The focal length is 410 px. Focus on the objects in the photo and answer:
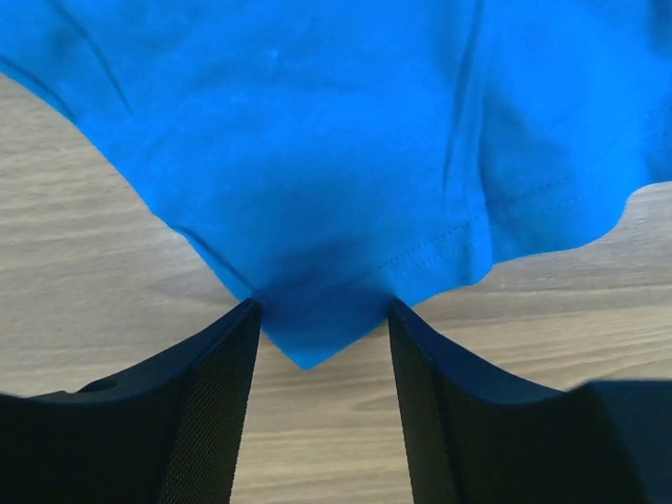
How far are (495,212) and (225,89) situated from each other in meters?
0.091

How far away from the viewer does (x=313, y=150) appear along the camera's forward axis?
0.126m

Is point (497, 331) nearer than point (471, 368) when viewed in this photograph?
No

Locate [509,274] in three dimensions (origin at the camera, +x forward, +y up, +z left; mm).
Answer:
(145, -6, -61)

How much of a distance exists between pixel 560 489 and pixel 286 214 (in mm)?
109

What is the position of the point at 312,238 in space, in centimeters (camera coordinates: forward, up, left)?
(14.0, 0.6, 0.9)

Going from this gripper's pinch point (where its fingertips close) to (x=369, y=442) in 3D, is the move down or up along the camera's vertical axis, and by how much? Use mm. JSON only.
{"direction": "down", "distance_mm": 66}

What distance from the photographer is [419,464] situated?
9.5 cm

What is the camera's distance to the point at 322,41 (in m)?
0.111

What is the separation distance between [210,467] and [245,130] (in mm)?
91

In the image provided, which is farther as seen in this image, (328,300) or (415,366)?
(328,300)

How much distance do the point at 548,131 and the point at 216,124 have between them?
9.9 cm

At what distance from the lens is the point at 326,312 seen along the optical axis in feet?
0.500

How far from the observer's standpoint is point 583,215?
132 millimetres

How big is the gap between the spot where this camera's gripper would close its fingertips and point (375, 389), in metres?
0.048

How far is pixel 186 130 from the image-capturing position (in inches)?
4.84

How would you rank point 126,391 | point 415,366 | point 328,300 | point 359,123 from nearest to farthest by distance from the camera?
point 126,391
point 415,366
point 359,123
point 328,300

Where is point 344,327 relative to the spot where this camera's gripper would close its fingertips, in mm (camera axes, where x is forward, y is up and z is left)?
(6, -8, -9)

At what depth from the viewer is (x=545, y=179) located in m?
0.127

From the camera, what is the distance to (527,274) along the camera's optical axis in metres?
0.145

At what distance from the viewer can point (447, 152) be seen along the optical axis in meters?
0.125

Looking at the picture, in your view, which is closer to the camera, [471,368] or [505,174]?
[471,368]

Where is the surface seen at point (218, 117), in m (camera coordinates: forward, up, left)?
(0.121, 0.041, 0.035)

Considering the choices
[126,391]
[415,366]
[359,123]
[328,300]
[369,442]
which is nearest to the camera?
[126,391]

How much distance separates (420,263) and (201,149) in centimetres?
8.0

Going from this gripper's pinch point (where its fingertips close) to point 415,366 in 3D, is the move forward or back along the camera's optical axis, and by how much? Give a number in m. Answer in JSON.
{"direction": "back", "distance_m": 0.050}

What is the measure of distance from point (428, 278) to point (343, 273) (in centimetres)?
3.0
